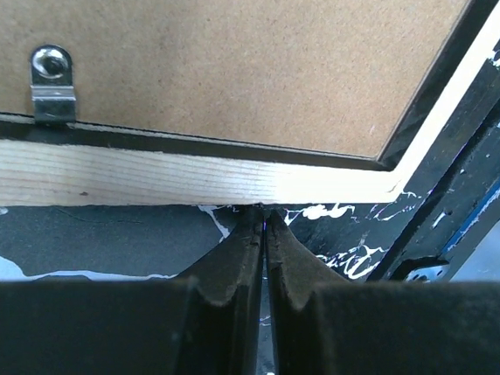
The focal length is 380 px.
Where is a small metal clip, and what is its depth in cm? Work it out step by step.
Position in the image: (52, 88)
Endpoints: (49, 44), (55, 124)
Apparent span = sqrt((55 - 49)**2 + (124 - 44)**2) = 80 px
Real span ~ 1.8 cm
Distance from the camera = focal length * real span / apparent span = 380 * 1.8 / 80 = 8.6 cm
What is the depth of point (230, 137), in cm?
12.1
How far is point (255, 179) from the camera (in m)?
0.133
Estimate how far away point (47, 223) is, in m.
0.104
